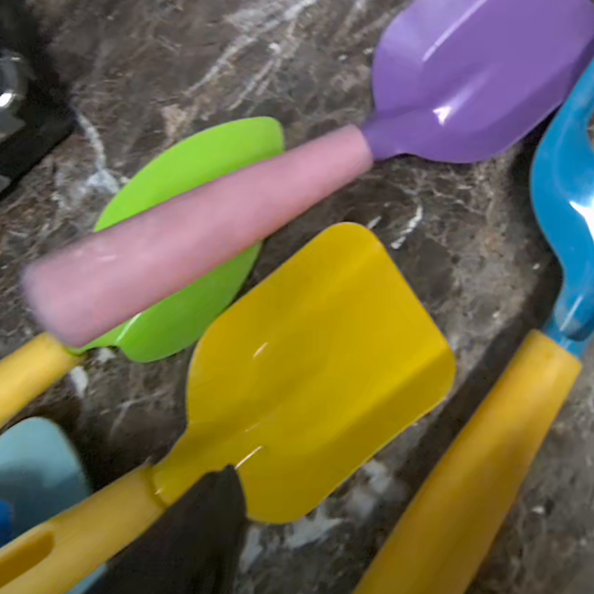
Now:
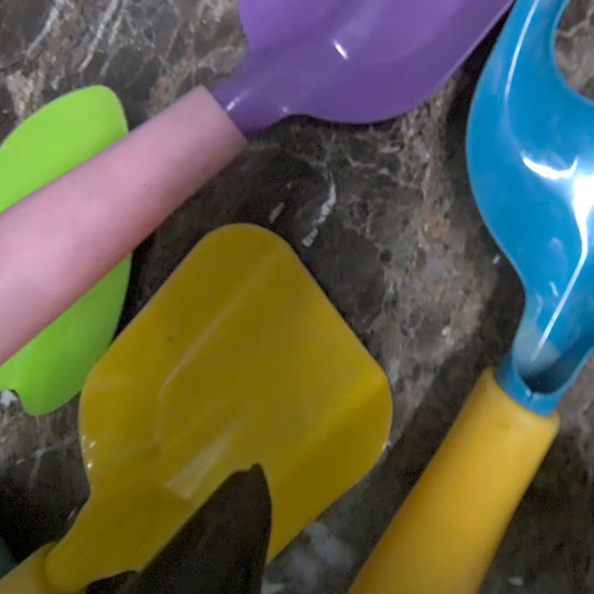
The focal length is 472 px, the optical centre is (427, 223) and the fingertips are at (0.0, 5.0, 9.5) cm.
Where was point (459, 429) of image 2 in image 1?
[514, 362]
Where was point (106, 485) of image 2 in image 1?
[209, 413]
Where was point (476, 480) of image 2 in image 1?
[526, 398]
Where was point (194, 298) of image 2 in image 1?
[303, 277]
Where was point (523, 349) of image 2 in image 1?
[562, 311]
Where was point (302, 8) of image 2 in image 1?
[416, 89]
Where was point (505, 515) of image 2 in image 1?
[545, 425]
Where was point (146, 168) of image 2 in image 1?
[314, 166]
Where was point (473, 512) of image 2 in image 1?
[523, 421]
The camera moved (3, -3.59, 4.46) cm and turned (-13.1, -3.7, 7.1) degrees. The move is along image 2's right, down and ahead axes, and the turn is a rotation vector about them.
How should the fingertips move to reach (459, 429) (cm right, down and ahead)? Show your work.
Same point in image 1: (514, 362)
Lens distortion: small
Without the rotation = (514, 362) rotated by (13.1, 3.7, -7.1) degrees = (552, 238)
Shift in y = 238 − 429 = -191 px
Pixels from centre = 238 − 223 = 15 px
Depth = (focal length × move down − pixels from centre × move ahead) / shift = (472 × (-3.59) − 15 × 4.46) / (-191) = (-1694.48 − 66.9) / (-191) = -1761.38 / (-191) = 9.2 cm
Right of the camera ≈ 0.6 cm
Down from the camera ≈ 3.8 cm
From the fingertips = (right, down, depth) − fingertips = (0.6, 3.8, 9.2) − (0.0, 5.0, 9.5) = (0.6, -1.2, -0.3) cm
Would closing now pinch that exact spot? maybe
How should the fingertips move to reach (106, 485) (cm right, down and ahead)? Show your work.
Same point in image 1: (209, 413)
Lens distortion: small
Without the rotation = (209, 413) rotated by (13.1, 3.7, -7.1) degrees = (274, 314)
Shift in y = 314 − 485 = -171 px
Pixels from centre = 314 − 223 = 91 px
Depth = (focal length × move down − pixels from centre × move ahead) / shift = (472 × (-3.59) − 91 × 4.46) / (-171) = (-1694.48 − 405.86) / (-171) = -2100.34 / (-171) = 12.3 cm
Right of the camera ≈ -8.4 cm
Down from the camera ≈ 6.4 cm
From the fingertips = (right, down, depth) − fingertips = (-8.4, 6.4, 12.3) − (0.0, 5.0, 9.5) = (-8.4, 1.4, 2.8) cm
Would closing now pinch that exact spot? no
